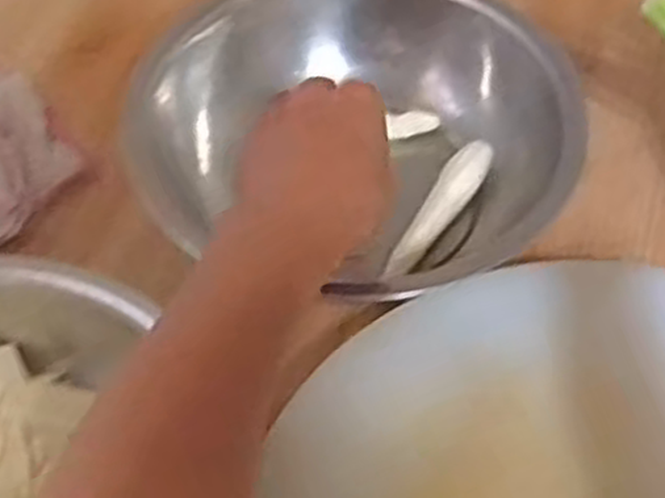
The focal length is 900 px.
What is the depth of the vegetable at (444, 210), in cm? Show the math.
Opposite edges: (487, 142), (389, 279)
True span ≈ 11.0 cm
Span in the image = √((487 - 389)² + (279 - 142)²) = 168 px
Distance from the camera = focal length · true span / span in the image = 900 · 11.0 / 168 = 58.9 cm
